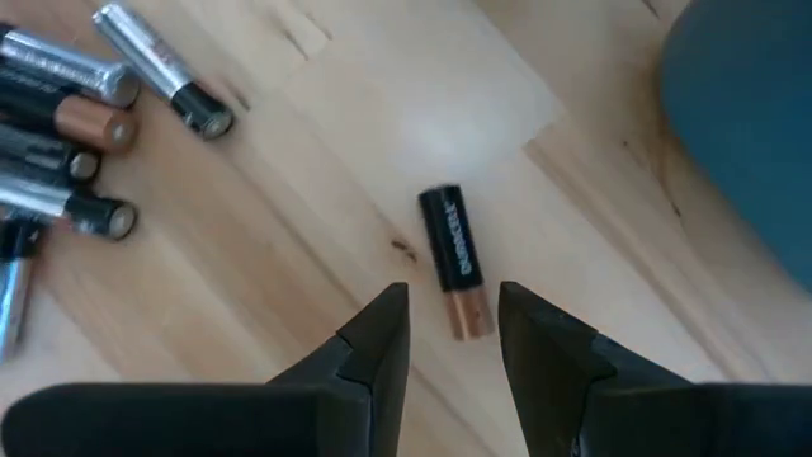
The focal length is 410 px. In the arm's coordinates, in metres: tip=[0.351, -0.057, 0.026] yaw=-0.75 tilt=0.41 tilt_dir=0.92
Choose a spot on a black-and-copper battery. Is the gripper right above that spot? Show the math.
Black-and-copper battery: pixel (444, 213)
Going straight down, the gripper lands at: (448, 296)
Error right in the image ≈ -0.002 m
Error up in the image ≈ 0.026 m
Image right, in the arm's axes = (cos(yaw), sin(yaw)) = (cos(-0.75), sin(-0.75)) = (0.732, -0.682)
Image up, in the arm's axes = (-sin(yaw), cos(yaw)) = (0.682, 0.732)
Move = error right × image right + error up × image up = -0.002 × (0.732, -0.682) + 0.026 × (0.682, 0.732) = (0.016, 0.020) m
New position = tip + move = (0.351, -0.057) + (0.016, 0.020) = (0.367, -0.037) m
Length of the move = √(0.016² + 0.020²) = 0.026 m
Lined up (within 0.02 m)? 0.026 ≥ 0.02, so no
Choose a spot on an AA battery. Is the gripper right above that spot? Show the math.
AA battery: pixel (66, 159)
Going straight down, the gripper lands at: (448, 296)
Error right in the image ≈ -0.121 m
Error up in the image ≈ 0.042 m
Image right, in the arm's axes = (cos(yaw), sin(yaw)) = (cos(-0.75), sin(-0.75)) = (0.732, -0.682)
Image up, in the arm's axes = (-sin(yaw), cos(yaw)) = (0.682, 0.732)
Move = error right × image right + error up × image up = -0.121 × (0.732, -0.682) + 0.042 × (0.682, 0.732) = (-0.060, 0.113) m
New position = tip + move = (0.351, -0.057) + (-0.060, 0.113) = (0.291, 0.056) m
Length of the move = √((-0.060)² + 0.113²) = 0.128 m
Lined up (within 0.02 m)? 0.128 ≥ 0.02, so no
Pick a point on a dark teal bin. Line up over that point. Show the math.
Dark teal bin: pixel (737, 57)
Going straight down, the gripper lands at: (448, 296)
Error right in the image ≈ 0.060 m
Error up in the image ≈ 0.056 m
Image right, in the arm's axes = (cos(yaw), sin(yaw)) = (cos(-0.75), sin(-0.75)) = (0.732, -0.682)
Image up, in the arm's axes = (-sin(yaw), cos(yaw)) = (0.682, 0.732)
Move = error right × image right + error up × image up = 0.060 × (0.732, -0.682) + 0.056 × (0.682, 0.732) = (0.082, 0.000) m
New position = tip + move = (0.351, -0.057) + (0.082, 0.000) = (0.433, -0.057) m
Length of the move = √(0.082² + 0.000²) = 0.082 m
Lined up before the move (within 0.02 m)? 0.082 ≥ 0.02, so no
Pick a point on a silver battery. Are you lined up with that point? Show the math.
Silver battery: pixel (136, 42)
Going straight down, the gripper lands at: (448, 296)
Error right in the image ≈ -0.098 m
Error up in the image ≈ 0.078 m
Image right, in the arm's axes = (cos(yaw), sin(yaw)) = (cos(-0.75), sin(-0.75)) = (0.732, -0.682)
Image up, in the arm's axes = (-sin(yaw), cos(yaw)) = (0.682, 0.732)
Move = error right × image right + error up × image up = -0.098 × (0.732, -0.682) + 0.078 × (0.682, 0.732) = (-0.019, 0.124) m
New position = tip + move = (0.351, -0.057) + (-0.019, 0.124) = (0.332, 0.067) m
Length of the move = √((-0.019)² + 0.124²) = 0.125 m
Lined up (within 0.02 m)? 0.125 ≥ 0.02, so no
